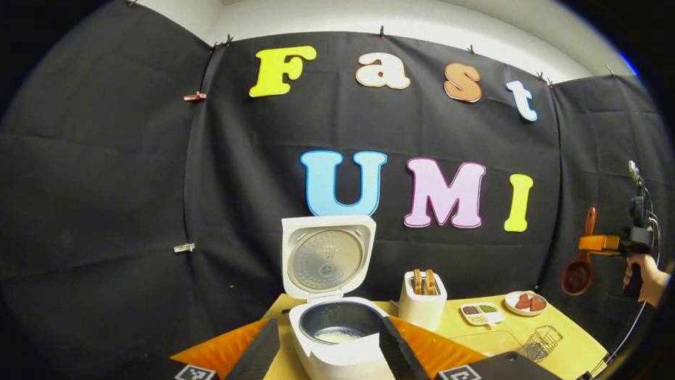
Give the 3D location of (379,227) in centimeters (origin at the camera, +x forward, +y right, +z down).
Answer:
(89.3, 16.6, 16.7)

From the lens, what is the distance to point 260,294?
0.913 m

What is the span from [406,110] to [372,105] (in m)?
0.144

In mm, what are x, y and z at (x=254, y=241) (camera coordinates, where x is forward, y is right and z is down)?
(902, -348, 237)

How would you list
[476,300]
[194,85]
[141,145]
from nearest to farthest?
[141,145], [476,300], [194,85]

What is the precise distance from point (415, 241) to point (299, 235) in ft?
1.839

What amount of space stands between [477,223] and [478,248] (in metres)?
0.126

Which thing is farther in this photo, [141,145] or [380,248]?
[380,248]

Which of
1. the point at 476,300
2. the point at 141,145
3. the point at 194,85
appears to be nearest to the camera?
the point at 141,145

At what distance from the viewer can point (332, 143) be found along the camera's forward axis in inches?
35.50

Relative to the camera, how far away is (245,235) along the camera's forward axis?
0.905 metres

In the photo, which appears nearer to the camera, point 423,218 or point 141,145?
point 141,145

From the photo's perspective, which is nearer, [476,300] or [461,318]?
[461,318]

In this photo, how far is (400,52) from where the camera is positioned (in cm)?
88.3

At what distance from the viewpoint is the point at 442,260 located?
872 millimetres

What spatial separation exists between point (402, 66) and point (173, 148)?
41.70 inches

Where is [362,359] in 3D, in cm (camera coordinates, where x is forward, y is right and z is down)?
(29.0, 4.8, 32.0)

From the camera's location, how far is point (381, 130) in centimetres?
89.9

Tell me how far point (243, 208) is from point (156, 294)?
543mm

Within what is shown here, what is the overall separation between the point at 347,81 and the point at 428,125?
39.8 cm

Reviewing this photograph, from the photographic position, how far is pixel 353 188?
2.961ft

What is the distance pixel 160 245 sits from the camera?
0.672 metres

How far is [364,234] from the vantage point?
58.1cm
